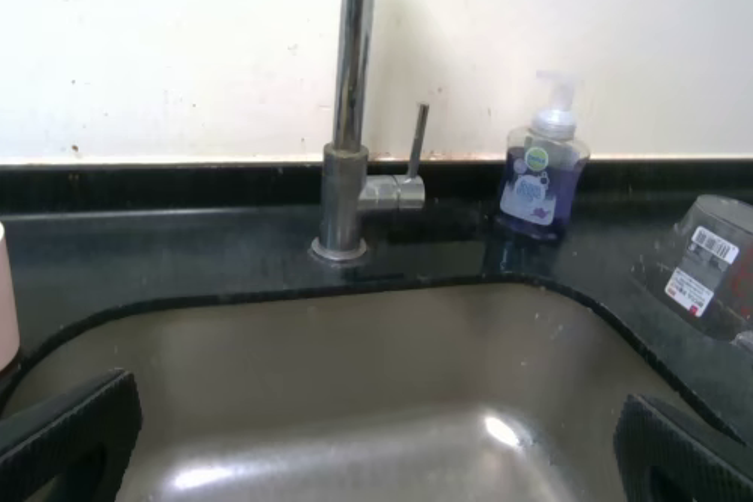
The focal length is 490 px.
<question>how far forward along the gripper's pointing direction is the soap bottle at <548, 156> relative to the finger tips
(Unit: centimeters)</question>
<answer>40.2cm forward.</answer>
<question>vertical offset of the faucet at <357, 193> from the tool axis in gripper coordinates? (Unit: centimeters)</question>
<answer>It's 8.8cm down in the gripper's frame.</answer>
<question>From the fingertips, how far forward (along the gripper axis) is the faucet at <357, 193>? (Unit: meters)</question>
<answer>Around 0.308m to go.</answer>
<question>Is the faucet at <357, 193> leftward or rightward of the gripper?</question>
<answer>Left, as far as I can tell.</answer>
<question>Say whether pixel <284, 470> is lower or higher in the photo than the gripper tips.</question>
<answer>In the photo, pixel <284, 470> appears lower than the gripper tips.</answer>
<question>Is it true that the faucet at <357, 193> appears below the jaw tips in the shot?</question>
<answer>No.</answer>
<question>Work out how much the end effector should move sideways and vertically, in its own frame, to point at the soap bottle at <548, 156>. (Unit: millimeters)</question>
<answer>The gripper should go 162mm right and 86mm down.</answer>
